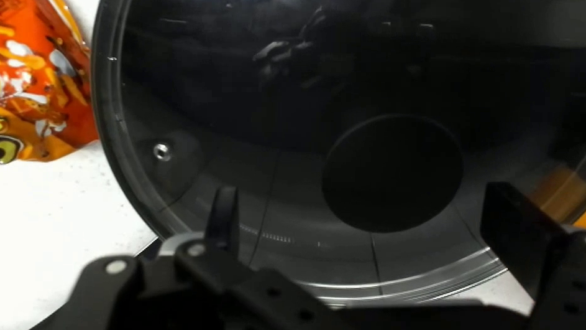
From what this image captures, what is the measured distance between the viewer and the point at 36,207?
13.19 inches

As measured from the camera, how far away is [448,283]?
0.310m

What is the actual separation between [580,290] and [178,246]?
8.7 centimetres

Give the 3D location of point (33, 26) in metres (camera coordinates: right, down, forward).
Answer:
(-0.138, -0.074, 0.234)

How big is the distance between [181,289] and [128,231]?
0.872 feet

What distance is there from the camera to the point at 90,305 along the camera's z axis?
0.091 m

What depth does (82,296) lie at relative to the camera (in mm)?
94

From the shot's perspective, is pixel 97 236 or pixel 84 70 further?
pixel 97 236

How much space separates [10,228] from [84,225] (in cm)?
5.8

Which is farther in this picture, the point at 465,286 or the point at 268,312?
the point at 465,286

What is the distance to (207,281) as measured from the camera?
3.92 inches

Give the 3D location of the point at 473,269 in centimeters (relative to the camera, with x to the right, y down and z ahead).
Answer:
(11.8, 6.8, 30.6)

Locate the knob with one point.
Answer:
(393, 172)

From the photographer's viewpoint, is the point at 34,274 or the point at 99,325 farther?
the point at 34,274

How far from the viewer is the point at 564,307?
0.284ft

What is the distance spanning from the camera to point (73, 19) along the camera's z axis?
25.6 centimetres

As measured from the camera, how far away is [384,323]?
9.1 cm
